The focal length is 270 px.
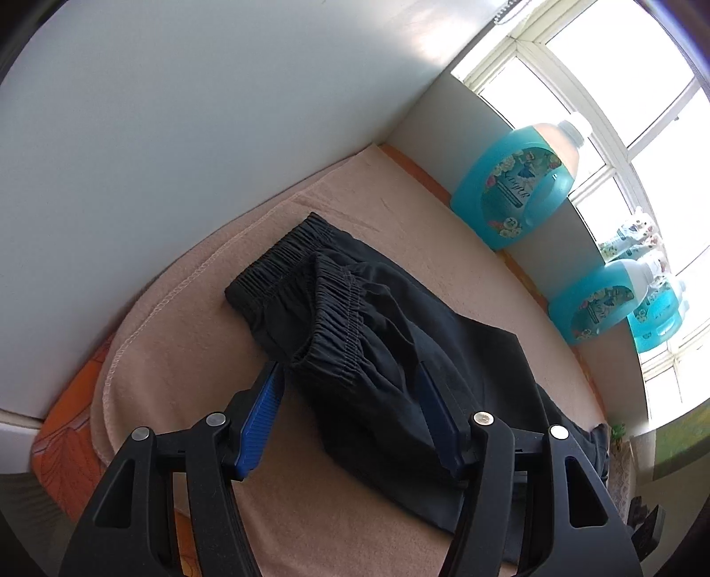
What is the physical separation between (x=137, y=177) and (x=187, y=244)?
0.084m

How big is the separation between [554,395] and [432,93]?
0.578 meters

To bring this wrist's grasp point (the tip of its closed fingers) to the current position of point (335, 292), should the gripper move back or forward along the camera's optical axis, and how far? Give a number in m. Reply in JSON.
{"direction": "forward", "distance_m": 0.026}

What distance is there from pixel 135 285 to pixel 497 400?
1.007 ft

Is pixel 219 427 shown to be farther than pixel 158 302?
No

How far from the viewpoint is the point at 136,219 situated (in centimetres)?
9.1

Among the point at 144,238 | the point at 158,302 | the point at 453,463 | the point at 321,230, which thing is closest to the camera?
the point at 453,463

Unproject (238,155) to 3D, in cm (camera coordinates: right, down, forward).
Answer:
(-6.5, -8.2, 13.6)

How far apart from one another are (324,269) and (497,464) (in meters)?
0.139

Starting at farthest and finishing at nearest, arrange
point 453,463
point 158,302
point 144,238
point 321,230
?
point 321,230 > point 158,302 > point 144,238 > point 453,463

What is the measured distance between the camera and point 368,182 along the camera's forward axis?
0.319 m

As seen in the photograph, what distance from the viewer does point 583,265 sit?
42.9 centimetres

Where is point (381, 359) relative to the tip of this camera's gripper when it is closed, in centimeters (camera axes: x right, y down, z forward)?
(1.7, 0.0, 1.2)

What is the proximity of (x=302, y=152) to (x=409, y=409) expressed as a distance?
0.217 meters

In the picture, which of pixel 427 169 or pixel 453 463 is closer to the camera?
pixel 453 463

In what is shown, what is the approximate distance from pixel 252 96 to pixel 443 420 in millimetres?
156

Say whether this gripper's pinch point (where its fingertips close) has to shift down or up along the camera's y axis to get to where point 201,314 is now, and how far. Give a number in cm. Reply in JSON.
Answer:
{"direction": "up", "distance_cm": 2.4}

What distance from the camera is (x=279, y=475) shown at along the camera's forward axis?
0.120m

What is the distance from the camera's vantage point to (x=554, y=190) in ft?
1.113

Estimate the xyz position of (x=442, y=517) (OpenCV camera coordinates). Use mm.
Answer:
(67, 162, 142)

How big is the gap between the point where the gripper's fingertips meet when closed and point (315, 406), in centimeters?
4.0

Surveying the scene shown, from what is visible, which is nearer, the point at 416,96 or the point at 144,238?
the point at 144,238

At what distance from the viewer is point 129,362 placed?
4.18 inches

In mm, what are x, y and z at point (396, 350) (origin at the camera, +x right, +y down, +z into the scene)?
(27, 33, 157)

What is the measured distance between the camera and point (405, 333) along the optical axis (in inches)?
6.43

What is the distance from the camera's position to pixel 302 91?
0.435 feet

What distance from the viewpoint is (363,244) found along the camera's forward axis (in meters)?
0.231
